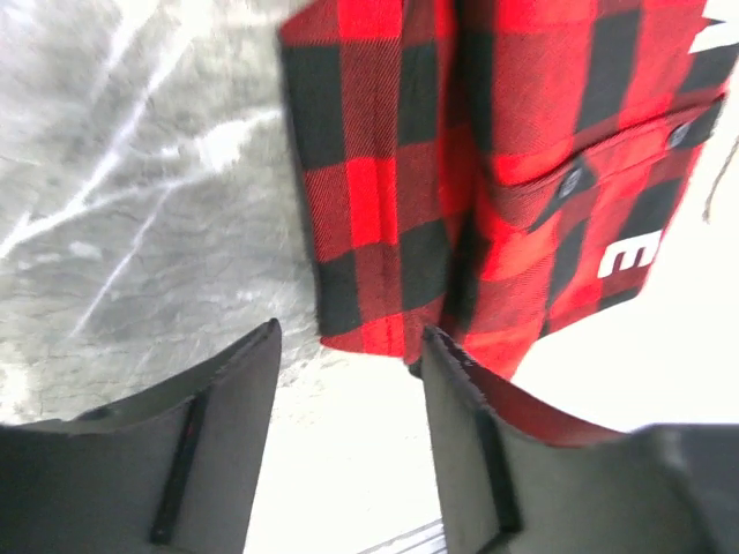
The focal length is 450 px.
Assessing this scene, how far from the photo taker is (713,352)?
65.7 centimetres

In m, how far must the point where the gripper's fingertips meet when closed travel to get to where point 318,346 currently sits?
0.078

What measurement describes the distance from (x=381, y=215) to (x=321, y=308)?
0.052m

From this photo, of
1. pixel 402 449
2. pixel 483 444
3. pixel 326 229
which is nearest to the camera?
pixel 483 444

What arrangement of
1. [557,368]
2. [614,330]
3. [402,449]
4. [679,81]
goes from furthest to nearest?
[614,330] > [557,368] > [402,449] > [679,81]

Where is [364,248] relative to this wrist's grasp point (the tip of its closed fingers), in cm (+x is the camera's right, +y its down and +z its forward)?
(0.4, -3.1, 4.3)

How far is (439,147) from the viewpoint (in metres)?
0.182

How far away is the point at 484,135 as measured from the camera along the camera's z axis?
162 mm

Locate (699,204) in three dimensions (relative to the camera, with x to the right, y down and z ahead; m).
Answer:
(0.375, -0.085, 0.505)

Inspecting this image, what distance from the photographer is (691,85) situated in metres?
0.208

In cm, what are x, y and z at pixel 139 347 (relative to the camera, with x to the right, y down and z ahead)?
(-8.4, 2.5, 16.5)

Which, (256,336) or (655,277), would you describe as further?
(655,277)

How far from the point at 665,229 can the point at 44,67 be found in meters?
0.307

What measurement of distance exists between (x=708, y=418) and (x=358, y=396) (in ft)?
2.136

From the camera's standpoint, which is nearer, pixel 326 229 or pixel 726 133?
pixel 326 229

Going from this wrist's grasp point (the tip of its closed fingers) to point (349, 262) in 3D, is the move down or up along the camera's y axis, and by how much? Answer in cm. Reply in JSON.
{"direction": "up", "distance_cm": 2.5}

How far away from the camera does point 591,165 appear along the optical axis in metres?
0.189

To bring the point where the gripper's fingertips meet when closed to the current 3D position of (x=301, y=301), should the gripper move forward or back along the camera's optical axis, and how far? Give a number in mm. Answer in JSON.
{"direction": "forward", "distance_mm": 54}

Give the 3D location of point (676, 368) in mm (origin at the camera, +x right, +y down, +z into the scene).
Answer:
(472, 136, 684)

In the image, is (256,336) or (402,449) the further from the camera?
(402,449)

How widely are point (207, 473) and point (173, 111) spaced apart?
10.8 centimetres

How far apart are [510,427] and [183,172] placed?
0.422 feet

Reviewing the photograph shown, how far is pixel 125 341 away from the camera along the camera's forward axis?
16.1cm

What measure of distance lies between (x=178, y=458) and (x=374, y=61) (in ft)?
0.425

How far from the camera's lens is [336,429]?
262 mm

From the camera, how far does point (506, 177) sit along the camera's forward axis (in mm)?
165

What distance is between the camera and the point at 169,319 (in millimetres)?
168
